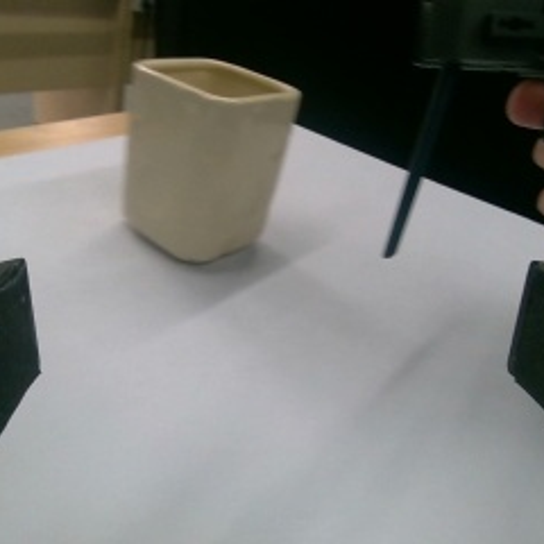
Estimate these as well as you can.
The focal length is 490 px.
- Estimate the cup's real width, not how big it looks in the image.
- 0.097 metres.
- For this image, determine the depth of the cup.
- 0.260 metres.
